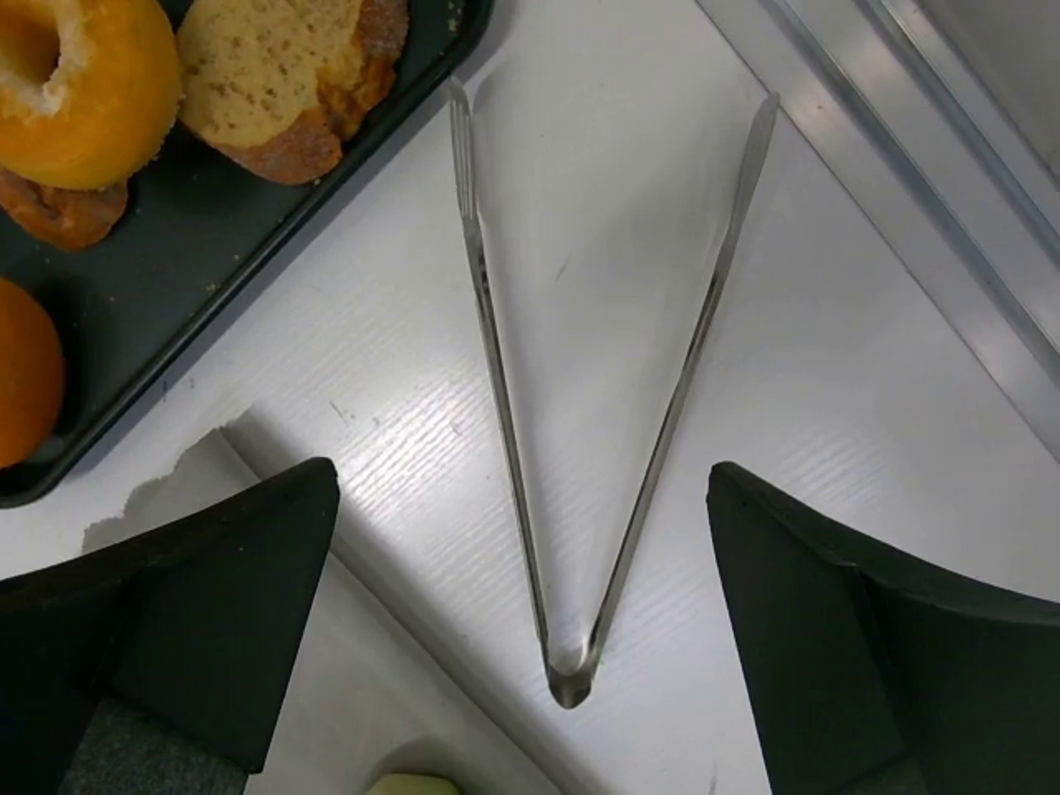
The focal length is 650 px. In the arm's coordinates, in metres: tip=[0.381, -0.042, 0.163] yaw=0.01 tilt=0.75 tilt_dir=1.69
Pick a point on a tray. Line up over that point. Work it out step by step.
Tray: at (130, 298)
Going straight down, the gripper lands at: (569, 394)
Gap right in the image ≈ -0.206 m
Gap up in the image ≈ 0.044 m
Image right, in the arm's axes = (cos(yaw), sin(yaw)) = (cos(0.01), sin(0.01)) = (1.000, 0.010)
Image up, in the arm's axes = (-sin(yaw), cos(yaw)) = (-0.010, 1.000)
Move = gap right * image right + gap up * image up = -0.206 * (1.000, 0.010) + 0.044 * (-0.010, 1.000) = (-0.206, 0.042) m
Goal = tip + move = (0.381, -0.042) + (-0.206, 0.042) = (0.175, 0.000) m
Length of the move = sqrt((-0.206)^2 + 0.042^2) = 0.210 m
Lined up before moving (within 0.02 m)? 0.210 >= 0.02, so no
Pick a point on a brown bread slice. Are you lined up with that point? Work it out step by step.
Brown bread slice: at (285, 75)
Going straight down, the gripper lands at: (569, 394)
Gap right in the image ≈ -0.112 m
Gap up in the image ≈ 0.132 m
Image right, in the arm's axes = (cos(yaw), sin(yaw)) = (cos(0.01), sin(0.01)) = (1.000, 0.010)
Image up, in the arm's axes = (-sin(yaw), cos(yaw)) = (-0.010, 1.000)
Move = gap right * image right + gap up * image up = -0.112 * (1.000, 0.010) + 0.132 * (-0.010, 1.000) = (-0.113, 0.131) m
Goal = tip + move = (0.381, -0.042) + (-0.113, 0.131) = (0.268, 0.089) m
Length of the move = sqrt((-0.113)^2 + 0.131^2) = 0.173 m
Lined up (within 0.02 m)? 0.173 >= 0.02, so no
